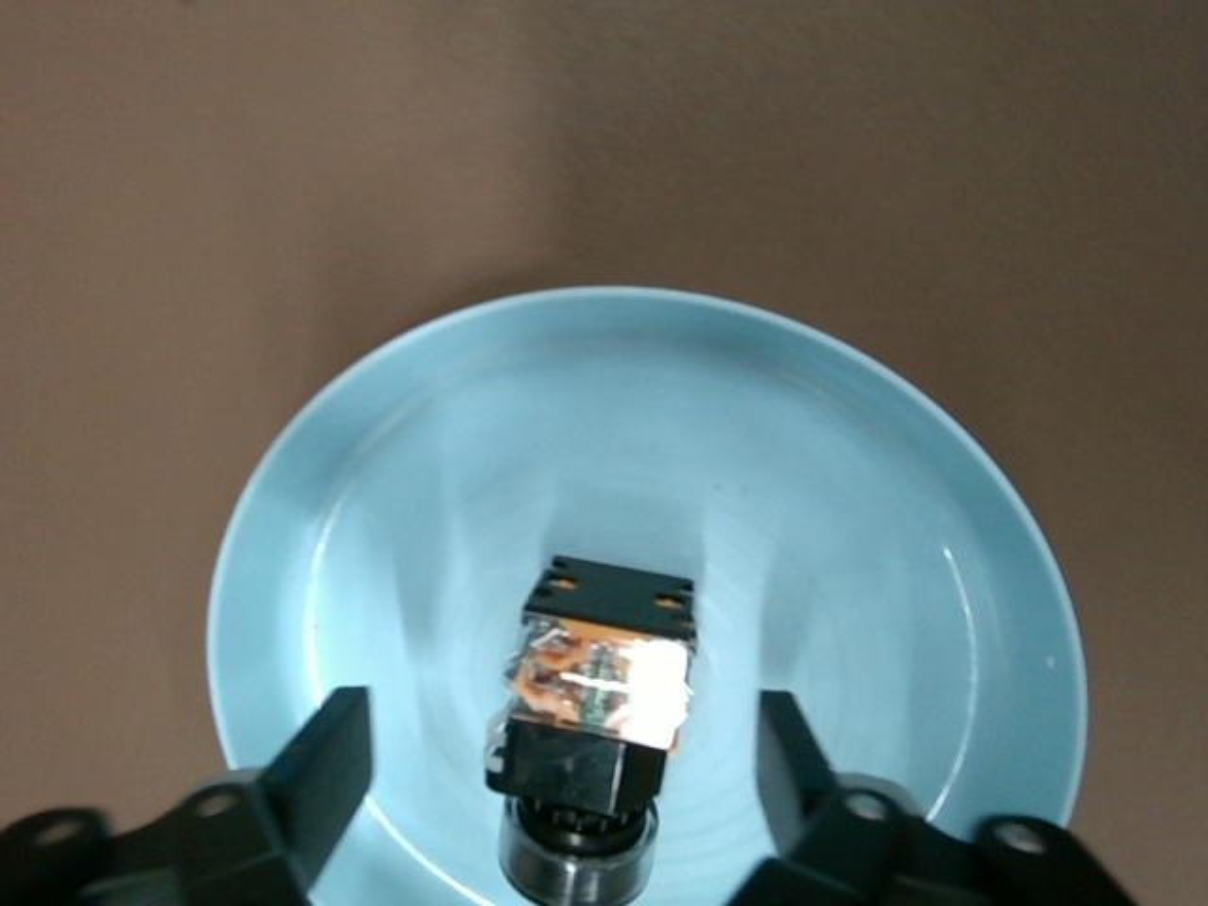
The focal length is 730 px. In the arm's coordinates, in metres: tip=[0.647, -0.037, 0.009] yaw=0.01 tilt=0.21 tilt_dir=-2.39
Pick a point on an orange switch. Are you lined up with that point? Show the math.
Orange switch: pixel (595, 689)
Going straight down, the gripper lands at: (564, 737)
Offset right in the image ≈ 0.011 m
Offset up in the image ≈ 0.024 m
Image right, in the arm's axes = (cos(yaw), sin(yaw)) = (cos(0.01), sin(0.01)) = (1.000, 0.010)
Image up, in the arm's axes = (-sin(yaw), cos(yaw)) = (-0.010, 1.000)
Move = offset right × image right + offset up × image up = 0.011 × (1.000, 0.010) + 0.024 × (-0.010, 1.000) = (0.011, 0.024) m
Goal = tip + move = (0.647, -0.037) + (0.011, 0.024) = (0.658, -0.013) m
Distance to move = √(0.011² + 0.024²) = 0.026 m
Lined up (within 0.02 m)? 0.026 ≥ 0.02, so no
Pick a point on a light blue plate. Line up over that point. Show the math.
Light blue plate: pixel (642, 435)
Going straight down, the gripper lands at: (564, 737)
Offset right in the image ≈ 0.019 m
Offset up in the image ≈ 0.070 m
Image right, in the arm's axes = (cos(yaw), sin(yaw)) = (cos(0.01), sin(0.01)) = (1.000, 0.010)
Image up, in the arm's axes = (-sin(yaw), cos(yaw)) = (-0.010, 1.000)
Move = offset right × image right + offset up × image up = 0.019 × (1.000, 0.010) + 0.070 × (-0.010, 1.000) = (0.018, 0.070) m
Goal = tip + move = (0.647, -0.037) + (0.018, 0.070) = (0.665, 0.033) m
Distance to move = √(0.018² + 0.070²) = 0.072 m
Lined up before the move (within 0.02 m)? 0.072 ≥ 0.02, so no
